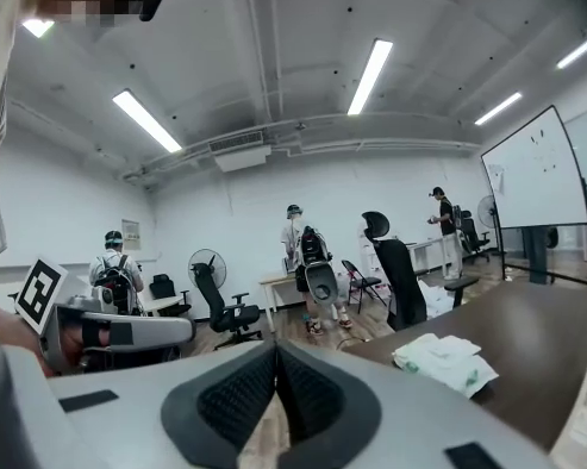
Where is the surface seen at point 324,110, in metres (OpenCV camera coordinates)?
(0.626, -2.420, 3.177)

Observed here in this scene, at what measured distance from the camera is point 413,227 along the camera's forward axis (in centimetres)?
344.4

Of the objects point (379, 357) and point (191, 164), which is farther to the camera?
point (191, 164)

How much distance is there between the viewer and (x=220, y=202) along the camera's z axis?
3364 mm

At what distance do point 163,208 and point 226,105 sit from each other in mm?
2431

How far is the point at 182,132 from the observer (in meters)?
2.530

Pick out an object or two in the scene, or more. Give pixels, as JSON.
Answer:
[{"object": "pack", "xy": [441, 362]}]

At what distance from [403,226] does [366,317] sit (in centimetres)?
219.6

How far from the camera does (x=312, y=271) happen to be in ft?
5.719

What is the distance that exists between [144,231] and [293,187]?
3.107 m

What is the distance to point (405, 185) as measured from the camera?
3580 millimetres

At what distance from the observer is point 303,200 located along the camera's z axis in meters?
3.457

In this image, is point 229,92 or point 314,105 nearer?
point 229,92

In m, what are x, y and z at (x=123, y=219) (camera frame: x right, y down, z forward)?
(-2.981, -0.342, 2.405)

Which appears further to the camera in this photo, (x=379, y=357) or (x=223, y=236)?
(x=223, y=236)

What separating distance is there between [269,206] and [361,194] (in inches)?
72.19

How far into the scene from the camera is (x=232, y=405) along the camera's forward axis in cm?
6.1

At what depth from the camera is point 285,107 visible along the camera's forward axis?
2.930 metres
